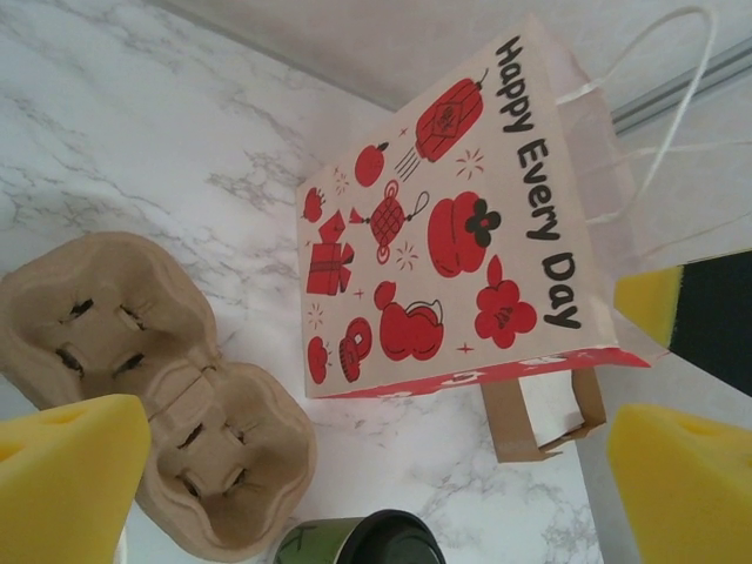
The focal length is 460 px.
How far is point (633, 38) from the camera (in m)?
0.577
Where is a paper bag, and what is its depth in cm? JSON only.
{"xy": [447, 235], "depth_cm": 30.8}
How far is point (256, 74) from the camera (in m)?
0.477
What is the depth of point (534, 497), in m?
0.584
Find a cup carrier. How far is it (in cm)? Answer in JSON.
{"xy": [154, 389], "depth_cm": 26.6}
